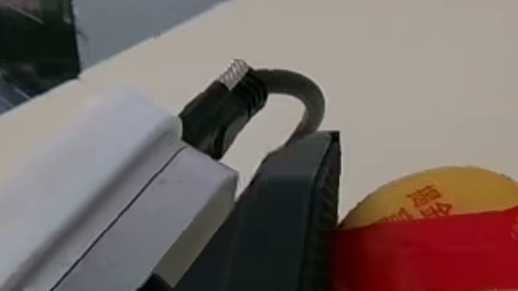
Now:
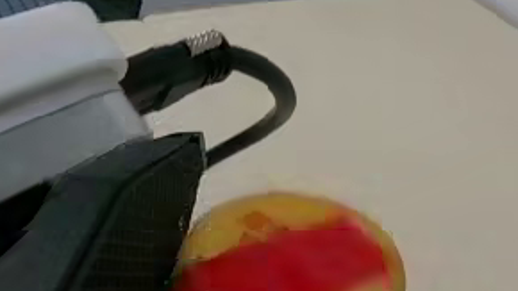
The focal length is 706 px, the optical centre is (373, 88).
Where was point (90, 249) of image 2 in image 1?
on the gripper
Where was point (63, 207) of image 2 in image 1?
on the gripper
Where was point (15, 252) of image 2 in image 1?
on the gripper
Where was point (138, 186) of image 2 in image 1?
on the gripper
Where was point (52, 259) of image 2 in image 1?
on the gripper
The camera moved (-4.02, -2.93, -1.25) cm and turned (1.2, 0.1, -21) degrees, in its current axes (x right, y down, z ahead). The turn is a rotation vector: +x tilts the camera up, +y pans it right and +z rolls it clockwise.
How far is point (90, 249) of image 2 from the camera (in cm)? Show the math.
Match in image 1: it moves with the camera, so can't triangulate
Depth ≈ 6.7 cm
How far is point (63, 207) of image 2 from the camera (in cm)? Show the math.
Match in image 1: it moves with the camera, so can't triangulate
Depth ≈ 7.3 cm
